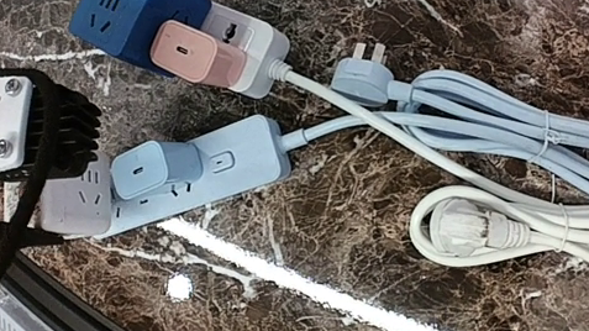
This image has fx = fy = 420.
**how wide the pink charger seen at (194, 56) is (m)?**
0.026 m.

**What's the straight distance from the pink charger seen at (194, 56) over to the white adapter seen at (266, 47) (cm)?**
5.2 cm.

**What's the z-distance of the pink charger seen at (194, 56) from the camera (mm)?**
216 mm.

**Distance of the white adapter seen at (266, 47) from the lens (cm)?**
25.5 cm.

